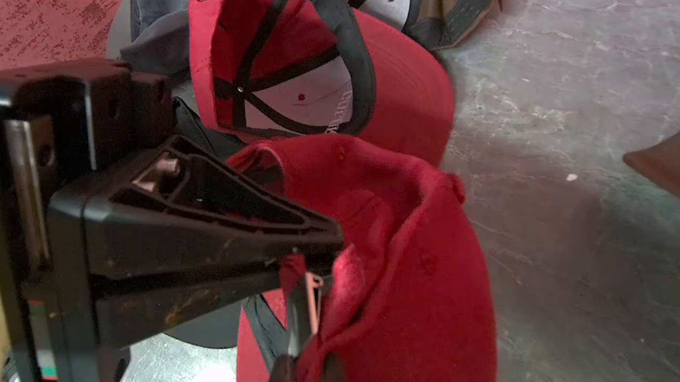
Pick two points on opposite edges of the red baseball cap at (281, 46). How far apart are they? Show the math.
Real size ≈ 23.0 cm
Endpoints: (190, 35), (441, 66)
Size in the image = √((441 − 190)² + (66 − 35)²) = 253 px
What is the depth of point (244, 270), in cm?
11.7
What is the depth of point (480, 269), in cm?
12.6
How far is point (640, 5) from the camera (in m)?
0.33
